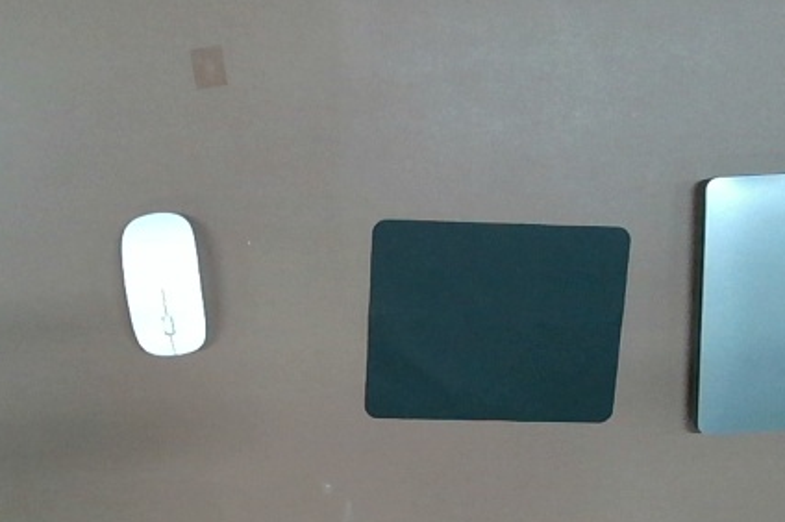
width of the white mouse in scene:
2 inches
sensor-to-white mouse distance:
22 inches
